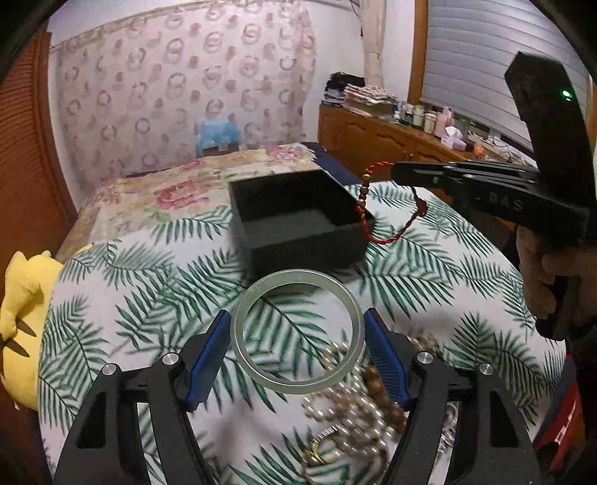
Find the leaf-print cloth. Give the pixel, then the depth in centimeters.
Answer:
[130, 317], 18.2 centimeters

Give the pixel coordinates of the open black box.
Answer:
(306, 253)

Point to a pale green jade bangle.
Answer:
(295, 385)

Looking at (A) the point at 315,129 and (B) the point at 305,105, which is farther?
(A) the point at 315,129

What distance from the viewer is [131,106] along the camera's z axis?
117.6cm

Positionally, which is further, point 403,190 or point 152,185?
point 152,185

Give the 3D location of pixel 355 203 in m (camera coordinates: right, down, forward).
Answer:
(0.063, -0.056, 0.246)

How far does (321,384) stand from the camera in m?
0.101

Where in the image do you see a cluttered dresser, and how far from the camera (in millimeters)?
(373, 138), 1489 millimeters

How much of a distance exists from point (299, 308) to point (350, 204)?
0.428 ft

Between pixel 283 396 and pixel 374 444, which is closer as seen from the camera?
pixel 374 444

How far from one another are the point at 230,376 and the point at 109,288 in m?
0.185

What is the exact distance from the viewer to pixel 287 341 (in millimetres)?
185

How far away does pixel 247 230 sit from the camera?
27.9 centimetres

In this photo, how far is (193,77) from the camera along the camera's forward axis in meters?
1.292

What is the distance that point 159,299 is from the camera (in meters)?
0.202

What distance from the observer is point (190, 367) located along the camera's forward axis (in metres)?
0.070

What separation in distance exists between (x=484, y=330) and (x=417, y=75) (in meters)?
2.035

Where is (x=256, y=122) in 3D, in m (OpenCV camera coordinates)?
(-0.369, -1.172, 1.786)

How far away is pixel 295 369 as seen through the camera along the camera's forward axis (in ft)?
0.544

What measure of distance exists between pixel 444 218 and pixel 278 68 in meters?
1.975
